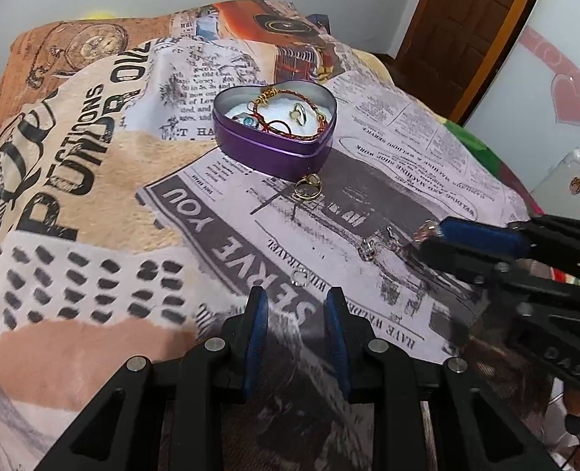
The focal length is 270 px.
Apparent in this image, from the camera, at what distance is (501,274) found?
0.281 feet

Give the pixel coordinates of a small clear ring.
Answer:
[300,277]

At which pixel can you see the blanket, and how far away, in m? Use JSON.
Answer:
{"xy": [83, 210], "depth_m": 0.116}

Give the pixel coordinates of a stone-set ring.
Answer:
(425,227)

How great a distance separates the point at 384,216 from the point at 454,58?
1.888m

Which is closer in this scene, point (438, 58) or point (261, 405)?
point (261, 405)

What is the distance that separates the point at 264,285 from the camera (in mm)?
133

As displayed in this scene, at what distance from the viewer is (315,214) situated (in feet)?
0.544

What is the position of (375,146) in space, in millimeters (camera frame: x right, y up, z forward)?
(76, 79, 217)

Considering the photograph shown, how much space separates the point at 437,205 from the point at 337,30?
1.808m

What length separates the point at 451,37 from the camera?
1.149m

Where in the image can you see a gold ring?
[307, 187]

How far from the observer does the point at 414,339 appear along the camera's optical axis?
11.8cm

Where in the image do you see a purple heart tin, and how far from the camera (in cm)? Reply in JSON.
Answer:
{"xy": [274, 137], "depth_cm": 16.3}

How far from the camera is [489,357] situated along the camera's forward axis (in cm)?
10.5

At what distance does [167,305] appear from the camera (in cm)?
10.0

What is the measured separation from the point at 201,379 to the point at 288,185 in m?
0.143

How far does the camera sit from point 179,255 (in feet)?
0.407

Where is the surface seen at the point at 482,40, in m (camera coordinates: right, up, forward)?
(1.196, 1.217, 0.967)

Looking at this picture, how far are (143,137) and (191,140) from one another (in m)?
0.041

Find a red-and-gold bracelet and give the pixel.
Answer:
[264, 98]

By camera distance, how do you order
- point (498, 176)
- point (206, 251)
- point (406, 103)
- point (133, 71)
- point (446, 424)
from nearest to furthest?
point (446, 424)
point (206, 251)
point (133, 71)
point (498, 176)
point (406, 103)

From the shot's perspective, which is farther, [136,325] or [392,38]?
[392,38]
